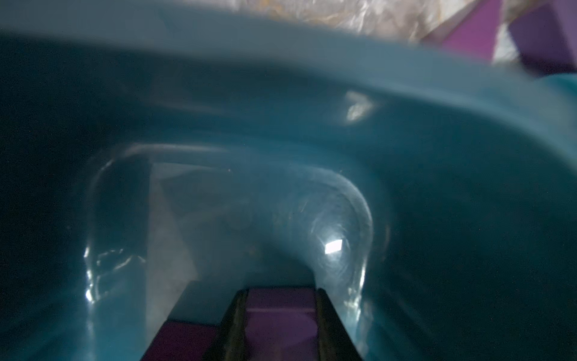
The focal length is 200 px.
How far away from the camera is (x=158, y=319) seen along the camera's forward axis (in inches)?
3.83

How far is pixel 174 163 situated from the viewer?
0.09 meters

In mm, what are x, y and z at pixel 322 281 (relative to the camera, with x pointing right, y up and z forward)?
(19, -45, 99)

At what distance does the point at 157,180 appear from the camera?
8.7 cm

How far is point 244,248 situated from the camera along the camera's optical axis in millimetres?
94

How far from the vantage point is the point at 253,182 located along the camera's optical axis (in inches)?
3.52

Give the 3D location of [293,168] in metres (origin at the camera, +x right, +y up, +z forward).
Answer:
(0.004, 0.006, 0.089)

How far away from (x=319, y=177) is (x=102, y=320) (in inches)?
4.72

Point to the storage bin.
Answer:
[437, 156]

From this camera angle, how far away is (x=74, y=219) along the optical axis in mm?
85

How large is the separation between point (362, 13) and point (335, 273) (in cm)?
10.6

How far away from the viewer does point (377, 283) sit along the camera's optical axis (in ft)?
0.33

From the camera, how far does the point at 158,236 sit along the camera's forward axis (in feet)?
0.30

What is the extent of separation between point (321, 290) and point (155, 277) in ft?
0.25

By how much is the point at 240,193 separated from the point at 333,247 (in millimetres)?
50
